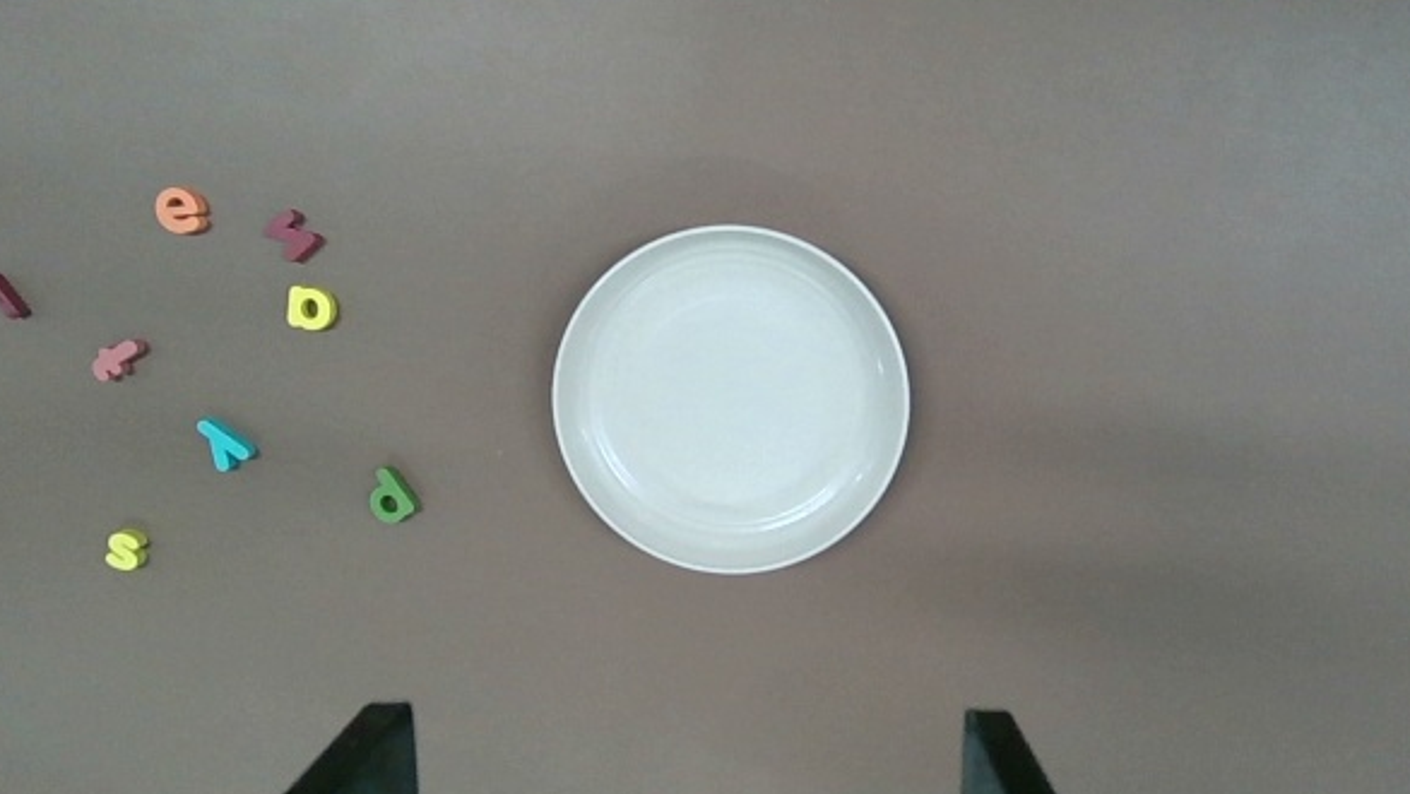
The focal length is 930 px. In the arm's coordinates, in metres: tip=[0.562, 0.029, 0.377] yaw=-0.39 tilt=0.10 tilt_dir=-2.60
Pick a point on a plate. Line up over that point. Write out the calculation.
Plate: pixel (730, 393)
Spot straight below the gripper: (771, 369)
Offset right in the image ≈ -0.023 m
Offset up in the image ≈ -0.014 m
Image right, in the arm's axes = (cos(yaw), sin(yaw)) = (cos(-0.39), sin(-0.39)) = (0.925, -0.380)
Image up, in the arm's axes = (-sin(yaw), cos(yaw)) = (0.380, 0.925)
Move = offset right * image right + offset up * image up = -0.023 * (0.925, -0.380) + (-0.014) * (0.380, 0.925) = (-0.027, -0.004) m
Target = tip + move = (0.562, 0.029) + (-0.027, -0.004) = (0.535, 0.025) m
Length of the move = sqrt((-0.027)^2 + (-0.004)^2) = 0.027 m
Already lined up (within 0.02 m)? 0.027 >= 0.02, so no
